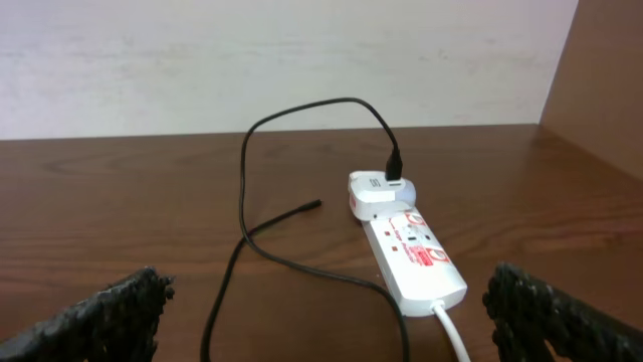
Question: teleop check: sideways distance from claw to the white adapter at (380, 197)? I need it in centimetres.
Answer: right 6.4 cm

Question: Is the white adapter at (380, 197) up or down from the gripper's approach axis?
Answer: down

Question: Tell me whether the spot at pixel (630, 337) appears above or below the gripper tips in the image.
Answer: below

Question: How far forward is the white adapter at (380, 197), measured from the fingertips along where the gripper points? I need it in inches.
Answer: roughly 9.2 in

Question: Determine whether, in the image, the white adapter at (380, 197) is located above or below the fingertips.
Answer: above

